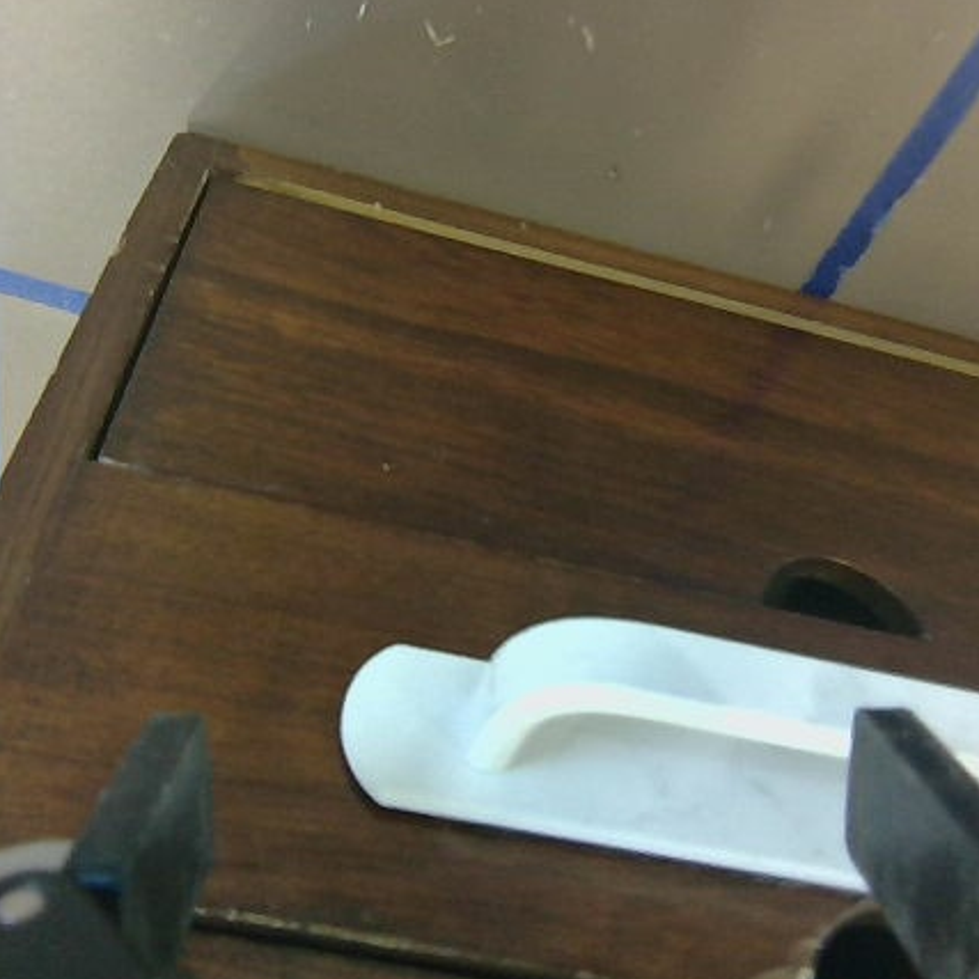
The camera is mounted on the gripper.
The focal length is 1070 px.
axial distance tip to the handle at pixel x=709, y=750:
2.6 centimeters
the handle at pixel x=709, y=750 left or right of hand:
right
